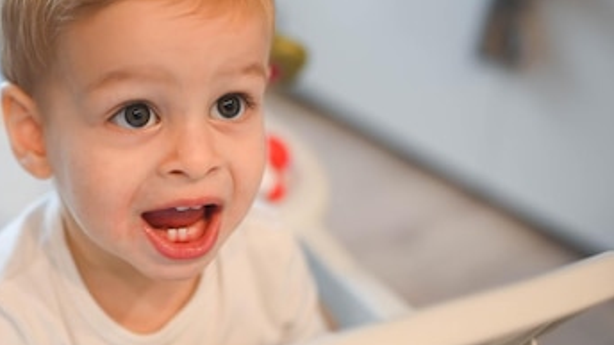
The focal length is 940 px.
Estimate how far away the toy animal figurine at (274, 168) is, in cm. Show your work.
Opposite edges: (281, 137), (272, 203)
Real size ≈ 7.5 cm
Size in pixels = √((281 - 272)² + (203 - 137)²) = 67 px
Depth = focal length × real size / size in pixels = 940 × 7.5 / 67 = 105.2 cm
